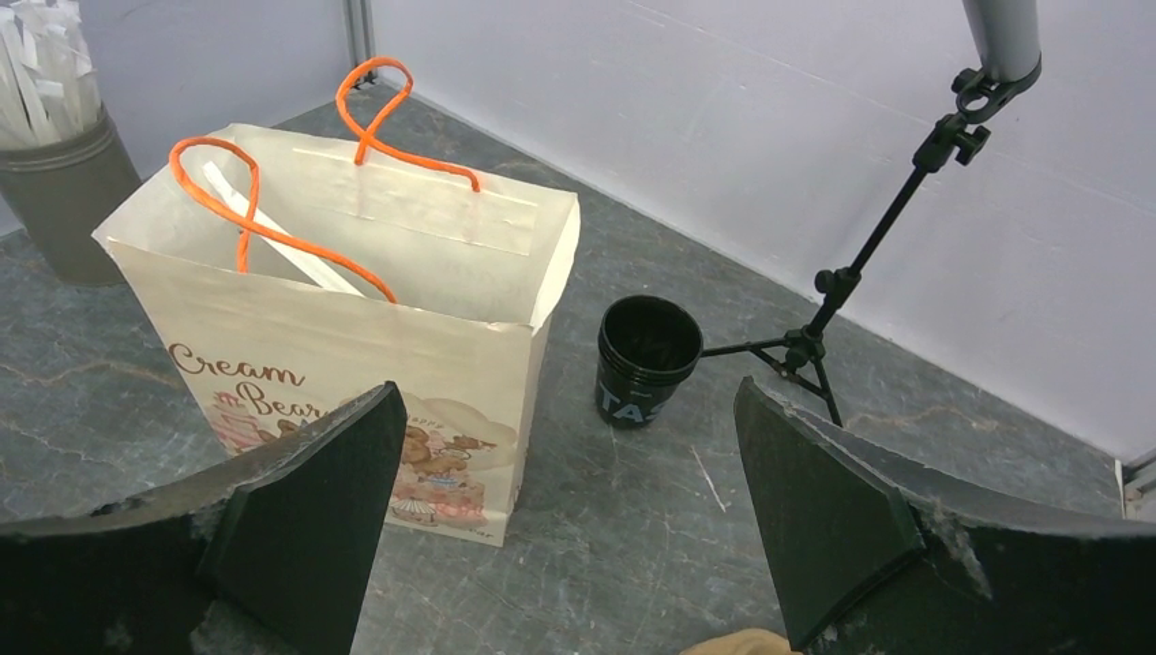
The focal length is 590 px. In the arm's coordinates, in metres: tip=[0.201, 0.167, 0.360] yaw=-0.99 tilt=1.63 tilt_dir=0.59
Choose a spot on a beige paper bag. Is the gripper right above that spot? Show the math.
Beige paper bag: pixel (341, 314)
Going straight down, the gripper lands: below the picture
Error right in the picture ≈ -0.097 m
Error up in the picture ≈ 0.107 m
Picture right, in the arm's axes = (cos(yaw), sin(yaw)) = (cos(-0.99), sin(-0.99)) = (0.549, -0.836)
Picture up, in the arm's axes = (-sin(yaw), cos(yaw)) = (0.836, 0.549)
Move = error right × picture right + error up × picture up = -0.097 × (0.549, -0.836) + 0.107 × (0.836, 0.549) = (0.036, 0.140) m
Target = tip + move = (0.201, 0.167) + (0.036, 0.140) = (0.237, 0.307) m
Distance to move = √(0.036² + 0.140²) = 0.145 m
Lined up (within 0.02 m)? 0.145 ≥ 0.02, so no
